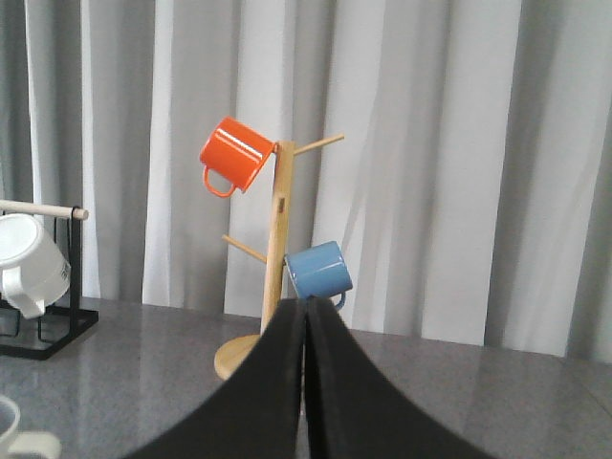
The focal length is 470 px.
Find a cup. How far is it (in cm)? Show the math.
Location: (34, 270)
Edge pixels: (34, 218), (34, 316)
Apparent size = 316 − 218 = 98 px
Real size ≈ 11.5 cm
Depth = focal length × real size ÷ apparent size = 470 × 11.5 ÷ 98 = 55.2 cm
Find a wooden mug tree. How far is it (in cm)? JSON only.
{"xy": [232, 353], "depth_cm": 61.0}
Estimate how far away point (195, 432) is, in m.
0.062
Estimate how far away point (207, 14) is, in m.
0.684
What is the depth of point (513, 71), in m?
0.670
